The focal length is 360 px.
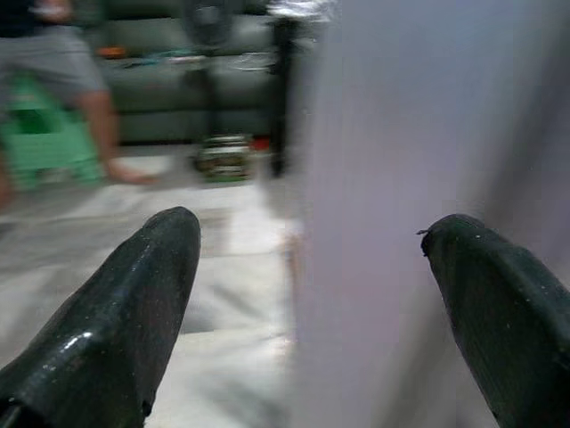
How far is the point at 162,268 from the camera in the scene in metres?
0.075

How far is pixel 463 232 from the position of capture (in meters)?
0.087

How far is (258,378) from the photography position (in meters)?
0.896

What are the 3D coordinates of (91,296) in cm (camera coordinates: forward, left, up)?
(6.1, 3.3, -1.5)

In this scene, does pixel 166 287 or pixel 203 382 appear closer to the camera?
pixel 166 287

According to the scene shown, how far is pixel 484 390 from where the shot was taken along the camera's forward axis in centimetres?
7.9

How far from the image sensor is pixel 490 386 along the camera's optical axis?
7.6cm

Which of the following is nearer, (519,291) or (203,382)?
(519,291)

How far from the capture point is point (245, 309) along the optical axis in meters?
1.028

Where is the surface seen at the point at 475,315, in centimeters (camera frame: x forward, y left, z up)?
(7.9, -4.2, -2.3)

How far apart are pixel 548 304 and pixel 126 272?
0.075 metres

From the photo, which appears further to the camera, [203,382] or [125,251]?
[203,382]

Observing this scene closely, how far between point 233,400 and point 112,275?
0.922m

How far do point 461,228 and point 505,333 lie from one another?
0.027m

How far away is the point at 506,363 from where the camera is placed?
70 millimetres

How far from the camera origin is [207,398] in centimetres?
87.0

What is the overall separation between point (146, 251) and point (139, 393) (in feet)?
0.086

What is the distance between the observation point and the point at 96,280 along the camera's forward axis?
6.5 centimetres

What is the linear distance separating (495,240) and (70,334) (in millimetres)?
84

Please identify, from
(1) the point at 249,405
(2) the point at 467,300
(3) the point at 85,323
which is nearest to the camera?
(3) the point at 85,323

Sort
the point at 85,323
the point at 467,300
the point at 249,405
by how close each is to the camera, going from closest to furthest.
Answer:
1. the point at 85,323
2. the point at 467,300
3. the point at 249,405

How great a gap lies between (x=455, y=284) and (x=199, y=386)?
93.6 cm

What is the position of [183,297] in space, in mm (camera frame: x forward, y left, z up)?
(90, 25, -22)
